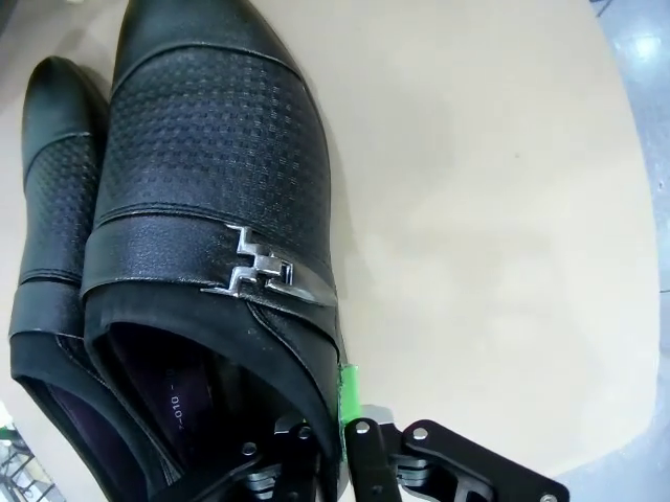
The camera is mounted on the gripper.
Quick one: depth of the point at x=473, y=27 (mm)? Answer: Around 138 mm.
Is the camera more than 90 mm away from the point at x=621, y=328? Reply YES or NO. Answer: YES.
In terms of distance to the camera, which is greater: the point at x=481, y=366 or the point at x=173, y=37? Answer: The point at x=481, y=366.
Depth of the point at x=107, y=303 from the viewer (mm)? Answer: Around 84 mm.
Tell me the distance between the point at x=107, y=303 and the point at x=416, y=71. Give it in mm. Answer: Around 150 mm.
